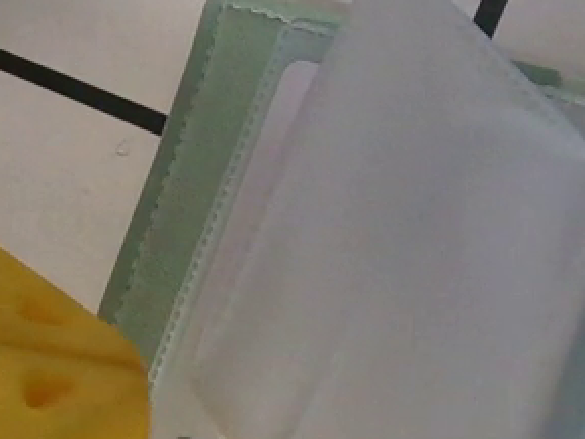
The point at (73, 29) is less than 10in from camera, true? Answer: yes
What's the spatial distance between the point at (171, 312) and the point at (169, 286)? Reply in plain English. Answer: About 0.2in.
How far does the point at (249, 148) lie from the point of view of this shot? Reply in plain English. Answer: 5.4in or so.
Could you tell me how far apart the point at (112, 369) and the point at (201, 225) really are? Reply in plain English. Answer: That's roughly 2.2in.
